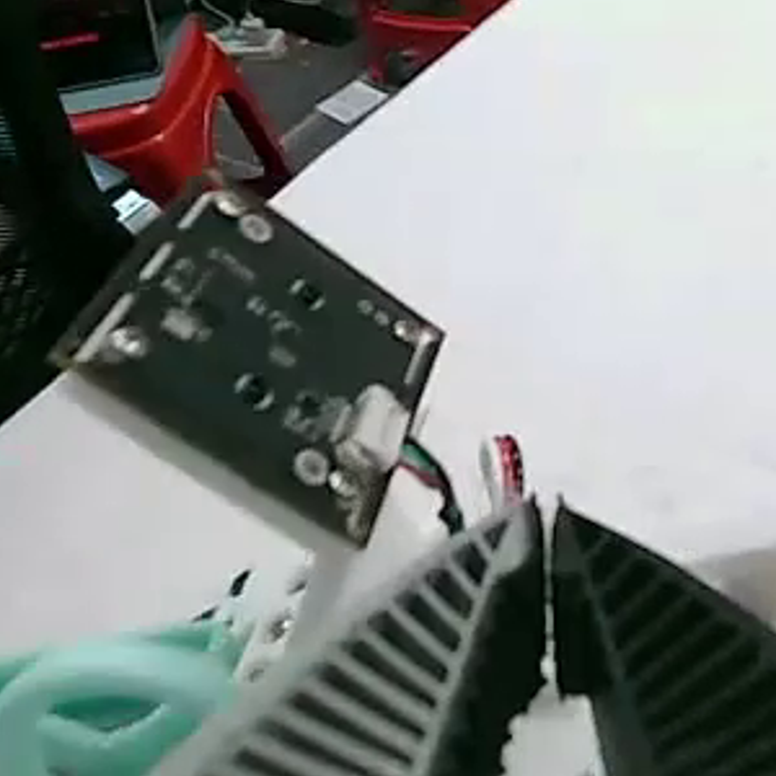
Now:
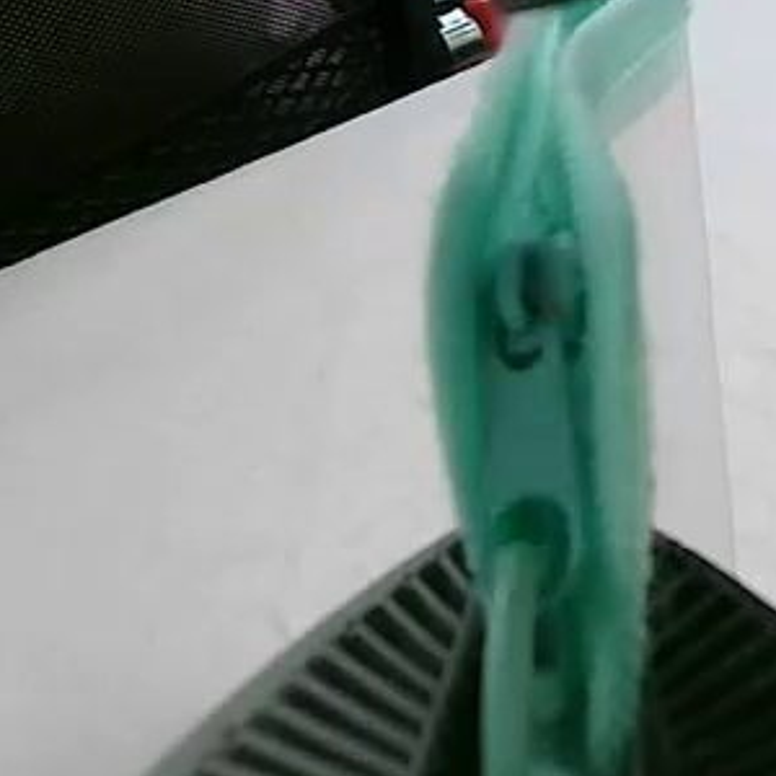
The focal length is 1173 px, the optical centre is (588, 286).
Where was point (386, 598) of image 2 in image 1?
on the gripper
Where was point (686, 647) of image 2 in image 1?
on the gripper
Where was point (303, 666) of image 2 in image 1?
on the gripper
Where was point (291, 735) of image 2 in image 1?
on the gripper
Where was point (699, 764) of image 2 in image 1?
on the gripper
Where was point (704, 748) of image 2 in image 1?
on the gripper
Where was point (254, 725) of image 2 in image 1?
on the gripper
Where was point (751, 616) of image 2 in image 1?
on the gripper
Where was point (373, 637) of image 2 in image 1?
on the gripper
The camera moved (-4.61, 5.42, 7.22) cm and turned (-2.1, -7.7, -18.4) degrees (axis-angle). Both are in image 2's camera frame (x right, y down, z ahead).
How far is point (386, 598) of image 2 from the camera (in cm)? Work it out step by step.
In image 1: it moves with the camera, so can't triangulate
Estimated depth ≈ 11.1 cm
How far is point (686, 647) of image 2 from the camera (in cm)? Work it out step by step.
In image 1: it moves with the camera, so can't triangulate
Estimated depth ≈ 10.5 cm
